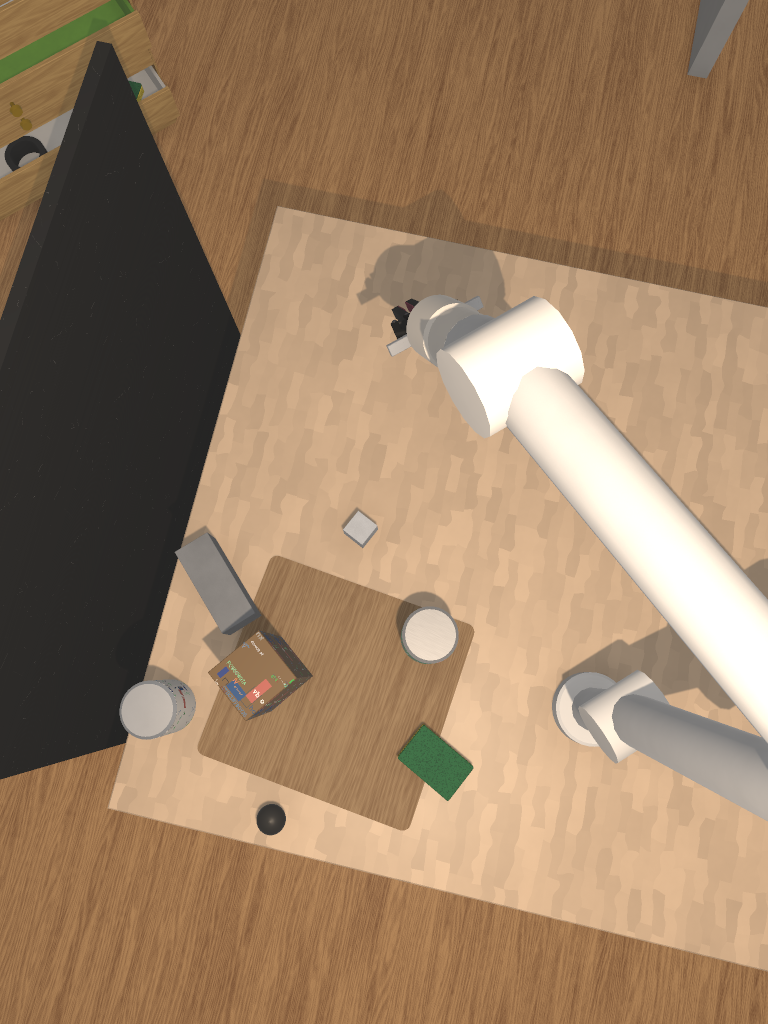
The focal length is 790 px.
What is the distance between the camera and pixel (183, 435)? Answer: 163.0cm
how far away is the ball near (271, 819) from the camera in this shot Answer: 105.0cm
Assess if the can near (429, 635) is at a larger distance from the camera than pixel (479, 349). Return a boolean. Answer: true
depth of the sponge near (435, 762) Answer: 107.3cm
